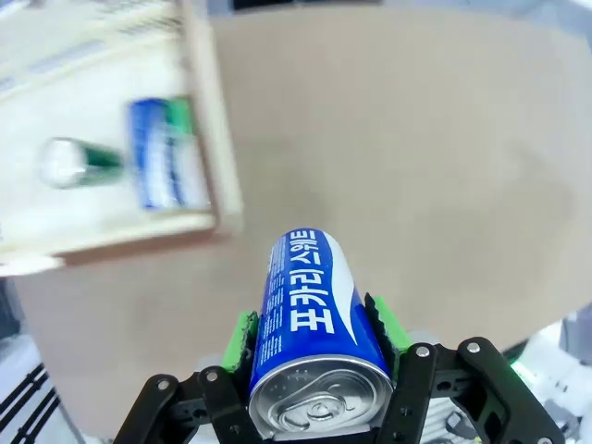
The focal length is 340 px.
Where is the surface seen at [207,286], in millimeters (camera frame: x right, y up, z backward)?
(-119, -77, -436)

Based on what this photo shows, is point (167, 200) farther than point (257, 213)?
No

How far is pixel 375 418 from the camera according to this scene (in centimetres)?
10.1

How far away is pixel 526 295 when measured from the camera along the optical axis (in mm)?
512

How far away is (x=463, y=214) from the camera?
47.1cm

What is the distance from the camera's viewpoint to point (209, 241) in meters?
0.429

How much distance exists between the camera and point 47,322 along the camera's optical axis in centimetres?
41.1

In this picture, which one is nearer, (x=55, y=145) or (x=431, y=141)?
(x=55, y=145)

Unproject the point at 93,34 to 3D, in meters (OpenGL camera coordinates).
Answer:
(-0.233, 0.223, -0.288)

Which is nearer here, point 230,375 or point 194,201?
point 230,375

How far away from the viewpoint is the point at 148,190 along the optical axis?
0.355 metres

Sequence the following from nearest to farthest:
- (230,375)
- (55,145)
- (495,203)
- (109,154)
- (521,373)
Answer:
(230,375), (55,145), (109,154), (495,203), (521,373)

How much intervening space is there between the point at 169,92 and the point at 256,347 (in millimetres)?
378

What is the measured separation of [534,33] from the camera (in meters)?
0.449

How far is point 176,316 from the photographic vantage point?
1.429ft

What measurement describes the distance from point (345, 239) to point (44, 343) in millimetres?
508

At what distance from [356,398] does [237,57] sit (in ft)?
1.394

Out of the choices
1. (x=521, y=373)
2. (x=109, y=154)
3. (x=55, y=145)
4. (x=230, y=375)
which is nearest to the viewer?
(x=230, y=375)

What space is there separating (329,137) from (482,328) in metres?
0.414

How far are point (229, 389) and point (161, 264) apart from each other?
0.367 meters

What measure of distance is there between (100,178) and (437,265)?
1.612ft

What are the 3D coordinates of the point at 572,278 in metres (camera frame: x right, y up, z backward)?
(0.579, -0.105, -0.527)

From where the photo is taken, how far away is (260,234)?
0.436m
